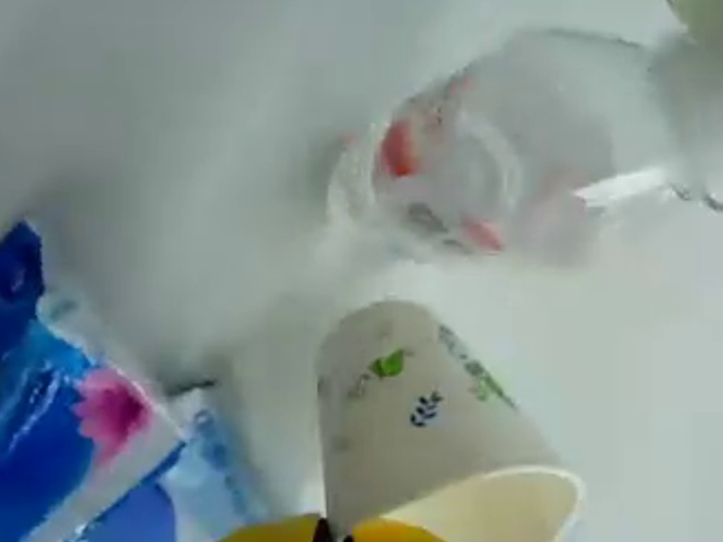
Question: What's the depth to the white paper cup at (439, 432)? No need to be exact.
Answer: 4 inches

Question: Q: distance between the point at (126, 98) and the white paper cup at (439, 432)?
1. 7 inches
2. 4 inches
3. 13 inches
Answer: 1.

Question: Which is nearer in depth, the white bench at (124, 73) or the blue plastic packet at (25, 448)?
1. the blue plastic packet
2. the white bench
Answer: 1.

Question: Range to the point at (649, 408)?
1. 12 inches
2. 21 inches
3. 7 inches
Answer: 1.

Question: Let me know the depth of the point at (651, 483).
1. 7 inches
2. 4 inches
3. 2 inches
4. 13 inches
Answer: 4.

